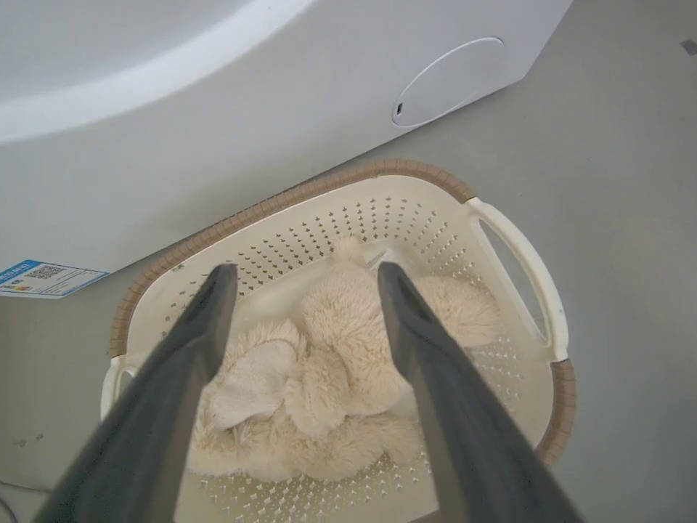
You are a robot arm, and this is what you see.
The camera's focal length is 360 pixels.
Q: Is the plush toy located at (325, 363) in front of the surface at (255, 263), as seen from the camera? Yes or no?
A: yes
